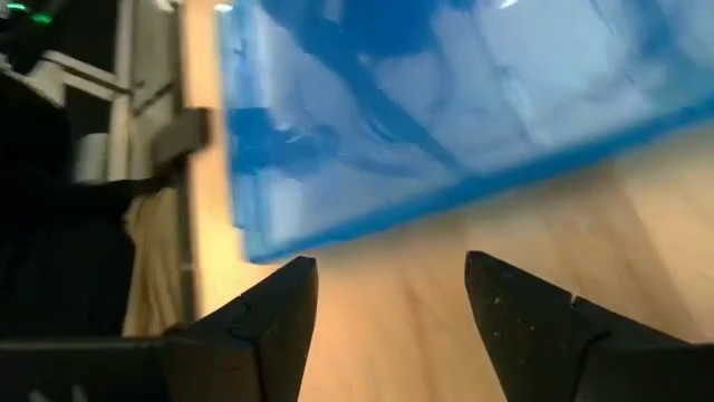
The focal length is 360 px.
Tell me the distance from the viewpoint to the spot at (186, 87). Measure in cm. No need to be exact. Answer in a sentence. Answer: The scene depth at the spot at (186, 87) is 24 cm.
Check which of the spot at (513, 70) and the spot at (214, 235) is farther from the camera. Answer in a sentence. Answer: Looking at the spot at (513, 70) and the spot at (214, 235), the one further back is the spot at (214, 235).
Need depth of the spot at (470, 178) from the camera. Measure in cm. No need to be exact. Answer in a sentence. Answer: The scene depth at the spot at (470, 178) is 12 cm.
Checking: how far is the spot at (625, 225) from the spot at (635, 28), in cm? No need to be exact. Answer in a sentence. Answer: As the crow flies, the spot at (625, 225) to the spot at (635, 28) is 6 cm.
